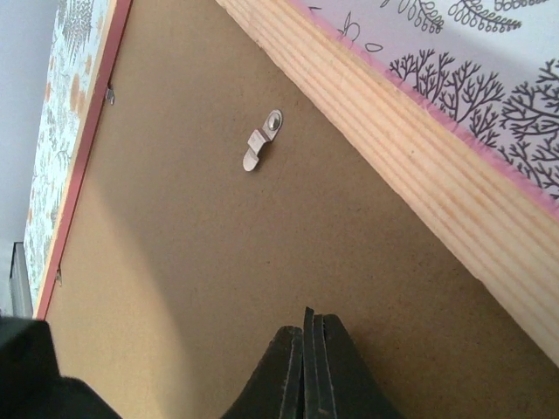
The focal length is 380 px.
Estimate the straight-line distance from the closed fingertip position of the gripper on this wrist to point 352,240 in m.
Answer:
0.031

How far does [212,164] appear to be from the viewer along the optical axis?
0.539 feet

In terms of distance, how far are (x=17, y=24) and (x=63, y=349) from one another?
1.561 feet

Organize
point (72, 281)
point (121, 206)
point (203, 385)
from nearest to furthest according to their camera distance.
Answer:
point (203, 385), point (121, 206), point (72, 281)

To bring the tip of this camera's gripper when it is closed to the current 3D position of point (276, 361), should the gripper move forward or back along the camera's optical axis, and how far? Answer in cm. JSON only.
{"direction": "back", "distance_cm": 2.7}

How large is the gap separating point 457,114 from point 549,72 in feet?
0.063

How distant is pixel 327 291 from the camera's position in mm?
110

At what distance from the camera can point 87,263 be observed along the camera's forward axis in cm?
29.5

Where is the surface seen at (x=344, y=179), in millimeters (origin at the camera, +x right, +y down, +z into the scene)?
(19, -9, 108)

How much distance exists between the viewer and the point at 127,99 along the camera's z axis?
24.5 cm

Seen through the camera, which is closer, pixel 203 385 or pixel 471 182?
pixel 471 182

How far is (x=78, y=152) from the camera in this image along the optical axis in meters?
0.305

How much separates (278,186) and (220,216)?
38 millimetres

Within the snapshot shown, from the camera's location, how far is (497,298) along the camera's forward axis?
72 mm

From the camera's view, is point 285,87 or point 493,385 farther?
point 285,87

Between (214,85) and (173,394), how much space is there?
0.476 feet

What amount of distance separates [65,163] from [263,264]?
37.3 centimetres

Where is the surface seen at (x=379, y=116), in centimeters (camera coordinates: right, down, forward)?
(2.6, -2.4, 9.6)

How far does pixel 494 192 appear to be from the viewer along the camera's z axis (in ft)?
0.239

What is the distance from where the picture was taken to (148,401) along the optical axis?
0.200m

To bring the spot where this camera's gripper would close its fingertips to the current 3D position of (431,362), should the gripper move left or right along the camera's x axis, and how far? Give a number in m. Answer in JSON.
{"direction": "right", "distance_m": 0.028}

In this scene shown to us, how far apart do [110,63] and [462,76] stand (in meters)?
0.254

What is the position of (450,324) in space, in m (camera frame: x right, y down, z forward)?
(0.038, 0.026, 0.081)

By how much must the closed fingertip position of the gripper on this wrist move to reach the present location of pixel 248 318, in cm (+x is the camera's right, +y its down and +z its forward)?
(-1.8, 0.6, 4.5)

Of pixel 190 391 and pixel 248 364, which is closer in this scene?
pixel 248 364

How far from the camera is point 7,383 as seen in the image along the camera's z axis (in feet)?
0.351

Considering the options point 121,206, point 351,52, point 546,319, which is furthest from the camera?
point 121,206
